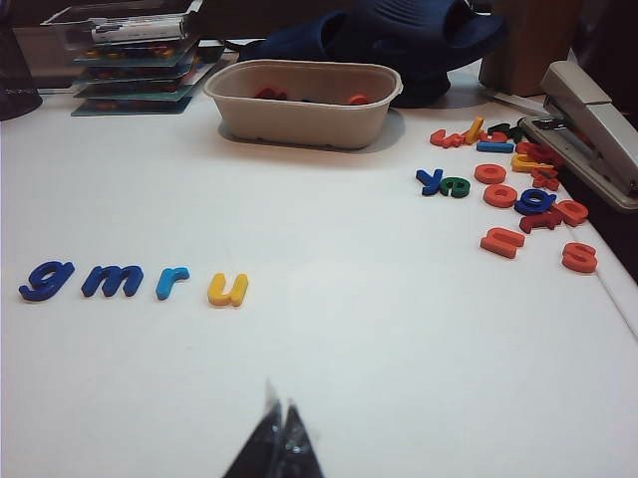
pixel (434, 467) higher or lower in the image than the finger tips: lower
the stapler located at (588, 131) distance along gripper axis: 29.8cm
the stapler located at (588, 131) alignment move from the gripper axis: 21.4cm to the right, then 3.7cm down
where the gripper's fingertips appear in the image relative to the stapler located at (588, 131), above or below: below
